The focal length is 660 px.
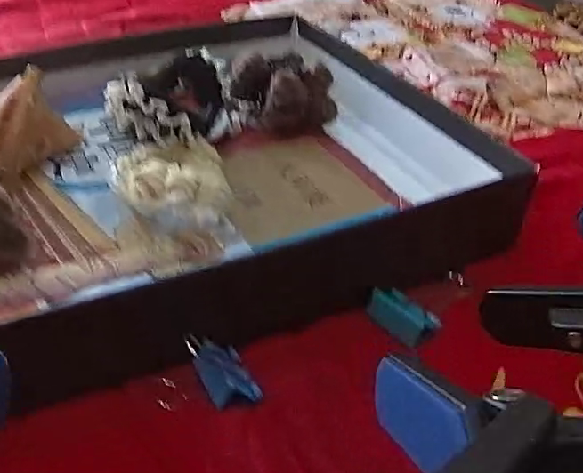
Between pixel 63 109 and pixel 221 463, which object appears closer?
pixel 221 463

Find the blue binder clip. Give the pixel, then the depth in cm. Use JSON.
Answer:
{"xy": [225, 375], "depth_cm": 21.7}

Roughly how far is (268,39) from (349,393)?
0.880 feet

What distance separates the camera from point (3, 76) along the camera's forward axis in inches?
13.43

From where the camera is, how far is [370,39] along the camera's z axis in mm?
496

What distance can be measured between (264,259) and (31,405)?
0.091 metres

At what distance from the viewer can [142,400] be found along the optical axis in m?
0.211

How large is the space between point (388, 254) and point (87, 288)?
11.5 centimetres

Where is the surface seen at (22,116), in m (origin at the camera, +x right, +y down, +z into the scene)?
(-0.123, -0.056, 0.285)

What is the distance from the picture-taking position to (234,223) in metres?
0.287

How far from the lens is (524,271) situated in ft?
0.935

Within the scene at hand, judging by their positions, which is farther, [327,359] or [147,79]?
[147,79]

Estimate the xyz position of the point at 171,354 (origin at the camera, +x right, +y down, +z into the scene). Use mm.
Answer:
(-40, 40, 220)

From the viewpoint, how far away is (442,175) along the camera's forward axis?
1.056ft

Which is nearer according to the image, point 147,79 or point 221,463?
point 221,463

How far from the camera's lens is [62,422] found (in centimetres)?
20.0

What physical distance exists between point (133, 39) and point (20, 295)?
0.640ft

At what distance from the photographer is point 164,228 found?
27.9cm
